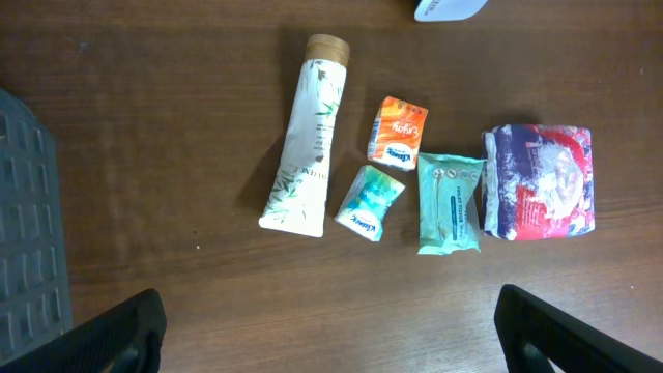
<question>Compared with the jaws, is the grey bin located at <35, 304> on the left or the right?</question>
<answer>left</answer>
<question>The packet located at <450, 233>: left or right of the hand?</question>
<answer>Right, that's it.</answer>
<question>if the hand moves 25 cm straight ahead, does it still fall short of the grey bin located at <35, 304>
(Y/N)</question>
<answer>N.</answer>
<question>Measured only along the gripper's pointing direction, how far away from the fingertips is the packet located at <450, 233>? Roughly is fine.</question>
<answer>0.25 m in the pointing direction.</answer>
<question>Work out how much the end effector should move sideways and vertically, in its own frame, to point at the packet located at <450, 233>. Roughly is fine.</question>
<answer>To line the gripper up with the packet located at <450, 233> in its own frame, it should move 0.13 m right and 0.14 m down.</answer>
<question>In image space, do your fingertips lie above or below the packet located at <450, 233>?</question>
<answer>In the image, the fingertips are below the packet located at <450, 233>.</answer>
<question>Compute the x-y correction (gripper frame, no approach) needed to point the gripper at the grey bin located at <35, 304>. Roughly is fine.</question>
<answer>Move the gripper 0.23 m left and 0.13 m down.</answer>
